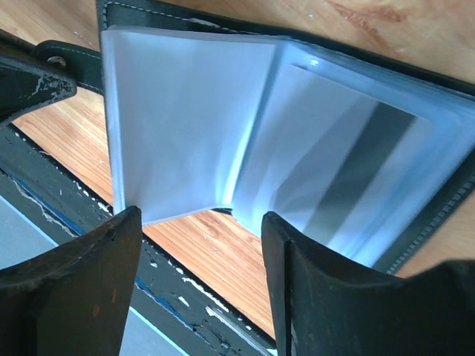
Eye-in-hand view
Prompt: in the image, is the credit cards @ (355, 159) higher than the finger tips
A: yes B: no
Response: A: yes

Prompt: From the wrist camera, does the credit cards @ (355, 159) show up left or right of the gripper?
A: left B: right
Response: B: right

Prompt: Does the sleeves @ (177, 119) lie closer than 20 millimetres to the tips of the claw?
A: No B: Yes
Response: A: No

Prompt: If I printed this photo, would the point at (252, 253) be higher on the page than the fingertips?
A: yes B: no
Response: B: no

